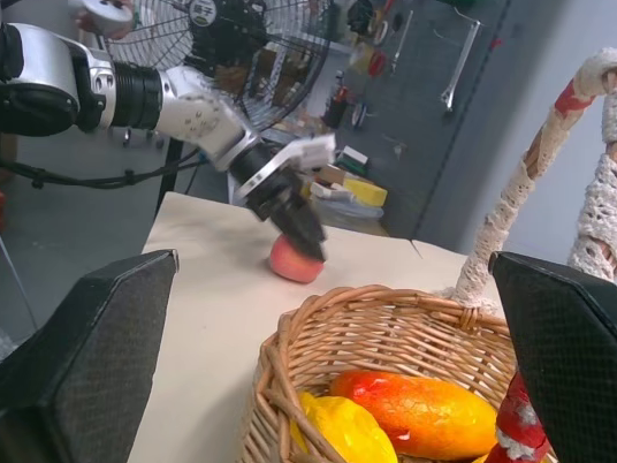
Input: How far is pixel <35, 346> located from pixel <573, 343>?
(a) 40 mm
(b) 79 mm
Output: b
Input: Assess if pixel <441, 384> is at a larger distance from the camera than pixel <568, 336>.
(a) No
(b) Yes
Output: b
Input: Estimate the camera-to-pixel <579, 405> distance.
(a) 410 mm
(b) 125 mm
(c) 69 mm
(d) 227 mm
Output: c
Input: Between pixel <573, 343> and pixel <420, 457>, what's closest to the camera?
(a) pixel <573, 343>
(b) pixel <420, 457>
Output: a
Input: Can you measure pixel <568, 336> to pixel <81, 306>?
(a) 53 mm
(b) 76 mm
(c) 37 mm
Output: b
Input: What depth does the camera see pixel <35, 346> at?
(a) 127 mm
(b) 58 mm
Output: b
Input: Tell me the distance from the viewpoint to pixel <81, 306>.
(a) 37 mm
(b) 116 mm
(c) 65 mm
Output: c
